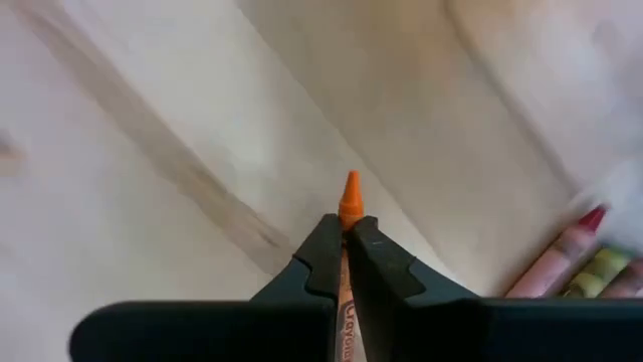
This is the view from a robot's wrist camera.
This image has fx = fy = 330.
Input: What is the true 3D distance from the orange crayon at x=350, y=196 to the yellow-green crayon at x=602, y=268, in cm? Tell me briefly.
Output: About 10.5 cm, straight-line.
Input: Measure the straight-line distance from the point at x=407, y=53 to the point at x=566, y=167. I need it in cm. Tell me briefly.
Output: Estimated: 7.5 cm.
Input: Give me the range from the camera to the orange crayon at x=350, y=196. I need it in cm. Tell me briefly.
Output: About 10.5 cm from the camera.
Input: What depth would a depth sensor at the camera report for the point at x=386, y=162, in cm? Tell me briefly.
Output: Maybe 11.8 cm.
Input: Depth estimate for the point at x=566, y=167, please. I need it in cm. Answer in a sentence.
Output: That's 12.2 cm.
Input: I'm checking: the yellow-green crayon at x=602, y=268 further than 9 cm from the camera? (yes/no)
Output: yes
